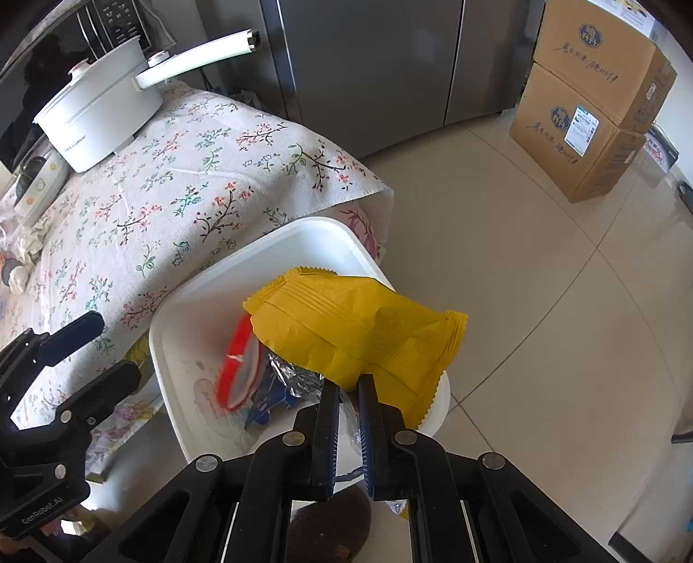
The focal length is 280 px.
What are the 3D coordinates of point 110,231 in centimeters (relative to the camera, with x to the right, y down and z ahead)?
(-26.3, -6.5, 23.3)

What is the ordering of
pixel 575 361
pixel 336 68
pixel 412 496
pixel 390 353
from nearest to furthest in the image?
pixel 412 496 < pixel 390 353 < pixel 336 68 < pixel 575 361

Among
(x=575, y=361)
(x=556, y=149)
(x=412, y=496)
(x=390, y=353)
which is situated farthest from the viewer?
(x=556, y=149)

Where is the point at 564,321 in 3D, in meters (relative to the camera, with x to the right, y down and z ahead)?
(0.464, 0.071, 0.468)

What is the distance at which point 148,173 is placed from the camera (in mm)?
271

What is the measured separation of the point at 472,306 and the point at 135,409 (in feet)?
1.88

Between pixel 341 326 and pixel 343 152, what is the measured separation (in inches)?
8.86

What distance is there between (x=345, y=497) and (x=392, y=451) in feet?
1.25

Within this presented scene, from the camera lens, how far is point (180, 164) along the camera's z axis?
10.42 inches

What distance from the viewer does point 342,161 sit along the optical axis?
26.9 centimetres

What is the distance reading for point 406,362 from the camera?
12.0 cm

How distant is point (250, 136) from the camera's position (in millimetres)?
269

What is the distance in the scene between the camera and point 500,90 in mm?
657

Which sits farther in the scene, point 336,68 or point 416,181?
point 416,181

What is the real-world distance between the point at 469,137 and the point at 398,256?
509mm

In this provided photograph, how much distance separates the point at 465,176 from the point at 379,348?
2.230 feet

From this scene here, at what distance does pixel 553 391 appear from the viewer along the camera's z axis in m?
0.41

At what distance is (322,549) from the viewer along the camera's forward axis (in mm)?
269

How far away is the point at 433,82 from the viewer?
20.56 inches

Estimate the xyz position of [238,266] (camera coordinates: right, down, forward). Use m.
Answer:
(-0.105, -0.016, 0.263)

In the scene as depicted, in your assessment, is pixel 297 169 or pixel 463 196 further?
pixel 463 196

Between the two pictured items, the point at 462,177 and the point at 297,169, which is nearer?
the point at 297,169

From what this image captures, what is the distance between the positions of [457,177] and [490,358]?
0.45 metres
